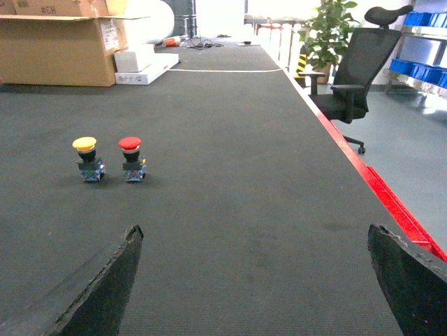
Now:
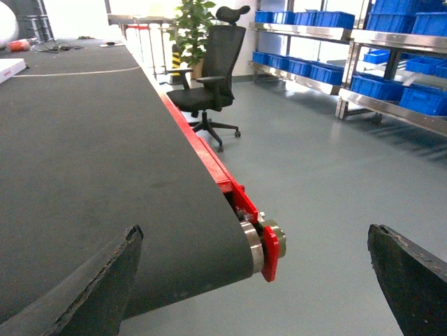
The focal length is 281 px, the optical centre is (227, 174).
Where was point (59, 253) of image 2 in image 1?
[231, 296]
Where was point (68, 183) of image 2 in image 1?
[228, 199]
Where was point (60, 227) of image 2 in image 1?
[227, 257]
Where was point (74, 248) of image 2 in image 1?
[246, 294]
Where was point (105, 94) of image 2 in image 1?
[251, 96]
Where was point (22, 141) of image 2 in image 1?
[180, 138]
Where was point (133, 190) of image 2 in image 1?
[301, 225]
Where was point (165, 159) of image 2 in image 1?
[332, 190]
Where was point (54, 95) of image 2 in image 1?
[203, 92]
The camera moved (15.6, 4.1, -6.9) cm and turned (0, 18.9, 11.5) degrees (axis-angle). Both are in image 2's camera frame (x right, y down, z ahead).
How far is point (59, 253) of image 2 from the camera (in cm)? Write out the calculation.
Match in image 1: (231, 296)
Lens distortion: small
Corrected for the turn = (231, 296) rotated by (0, -18.9, -11.5) degrees = (162, 307)
Parallax in x = 162 - 59 = 103 px
Pixels from centre = 162 - 227 = -65 px
Depth = (focal length * move right - pixels from centre * move ahead) / parallax = (281 * 15.6 - (-65) * (-6.9)) / 103 = (4383.6 - 448.5) / 103 = 3935.1 / 103 = 38.2 cm
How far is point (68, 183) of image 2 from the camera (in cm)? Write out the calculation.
Match in image 1: (228, 199)
Lens distortion: small
Corrected for the turn = (228, 199) rotated by (0, -18.9, -11.5) degrees = (138, 209)
Parallax in x = 138 - 68 = 70 px
Pixels from centre = 138 - 227 = -89 px
Depth = (focal length * move right - pixels from centre * move ahead) / parallax = (281 * 15.6 - (-89) * (-6.9)) / 70 = (4383.6 - 614.1) / 70 = 3769.5 / 70 = 53.9 cm
